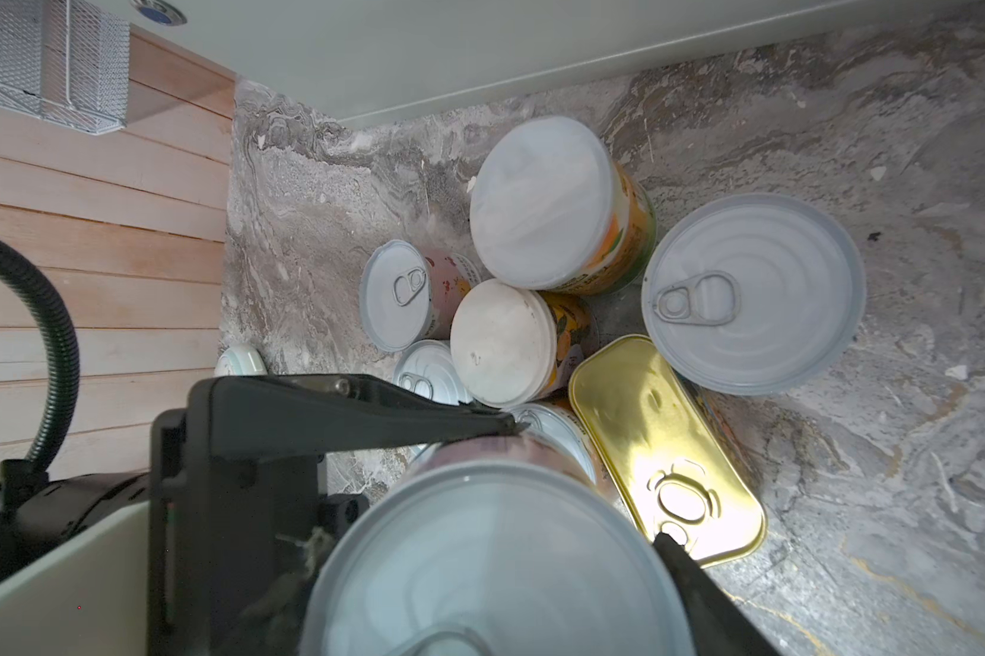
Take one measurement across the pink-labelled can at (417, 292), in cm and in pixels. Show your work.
True size ~ 6.8 cm
Edge pixels: (403, 348), (429, 247)
Size in pixels = sqrt((429 - 403)**2 + (348 - 247)**2) = 104 px
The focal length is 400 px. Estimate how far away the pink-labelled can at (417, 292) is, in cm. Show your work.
Distance from the camera = focal length * true size / size in pixels = 400 * 6.8 / 104 = 26.2 cm
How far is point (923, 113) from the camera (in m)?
0.171
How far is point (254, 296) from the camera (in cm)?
54.7
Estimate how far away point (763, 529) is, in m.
0.164
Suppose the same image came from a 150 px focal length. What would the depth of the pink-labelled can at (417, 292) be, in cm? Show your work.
Distance from the camera = focal length * true size / size in pixels = 150 * 6.8 / 104 = 9.8 cm
